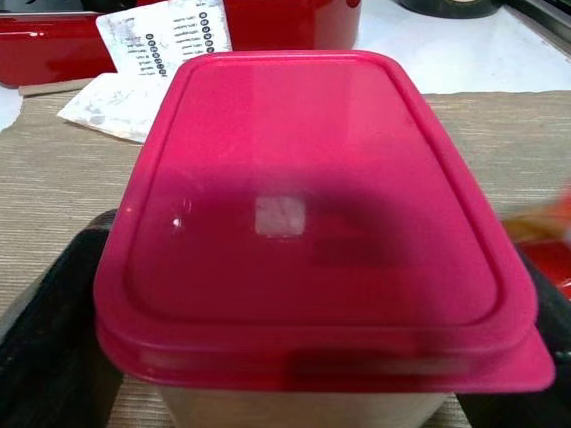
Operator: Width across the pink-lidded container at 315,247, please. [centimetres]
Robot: ~6.1 centimeters
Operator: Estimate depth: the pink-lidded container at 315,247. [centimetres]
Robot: ~6.3 centimeters
